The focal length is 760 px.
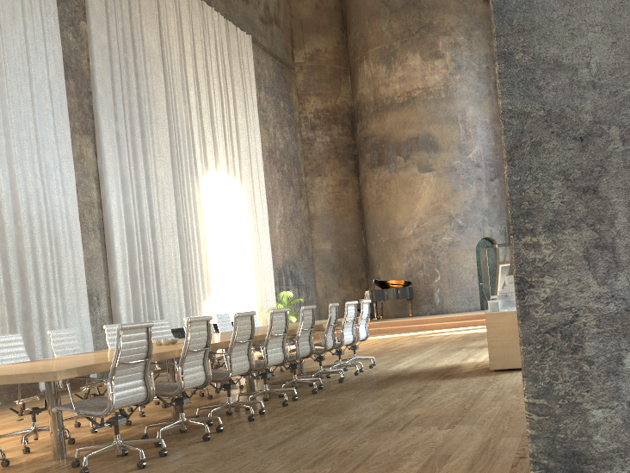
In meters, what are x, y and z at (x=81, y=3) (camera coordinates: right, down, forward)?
(-4.34, -4.29, 14.77)

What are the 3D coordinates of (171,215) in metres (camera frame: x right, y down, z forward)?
(-3.08, -0.43, 16.51)

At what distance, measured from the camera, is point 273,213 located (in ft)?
73.7

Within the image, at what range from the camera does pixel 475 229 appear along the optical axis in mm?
23832

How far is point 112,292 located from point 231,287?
4794 millimetres

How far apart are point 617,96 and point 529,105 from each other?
0.87 feet

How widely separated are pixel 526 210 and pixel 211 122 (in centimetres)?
1707

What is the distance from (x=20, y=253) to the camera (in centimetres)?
1187

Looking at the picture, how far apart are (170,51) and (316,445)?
1369 centimetres

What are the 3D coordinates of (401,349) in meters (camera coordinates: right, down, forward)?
(1.68, 2.18, 14.52)

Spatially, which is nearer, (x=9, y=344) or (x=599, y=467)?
(x=599, y=467)

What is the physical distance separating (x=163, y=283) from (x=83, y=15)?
5.28m

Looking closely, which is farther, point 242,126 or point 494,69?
point 494,69

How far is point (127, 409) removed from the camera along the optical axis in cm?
857

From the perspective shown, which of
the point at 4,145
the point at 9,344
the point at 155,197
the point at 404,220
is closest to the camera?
the point at 9,344

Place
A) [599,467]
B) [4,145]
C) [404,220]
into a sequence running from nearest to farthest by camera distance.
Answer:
1. [599,467]
2. [4,145]
3. [404,220]

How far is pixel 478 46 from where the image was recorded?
24608 millimetres

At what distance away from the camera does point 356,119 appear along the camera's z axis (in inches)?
1034

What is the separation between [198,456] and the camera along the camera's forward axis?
17.8ft

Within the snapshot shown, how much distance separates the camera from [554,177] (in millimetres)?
2454

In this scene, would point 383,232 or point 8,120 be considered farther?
point 383,232

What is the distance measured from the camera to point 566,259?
7.95 feet

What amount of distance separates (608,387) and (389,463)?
8.00 feet
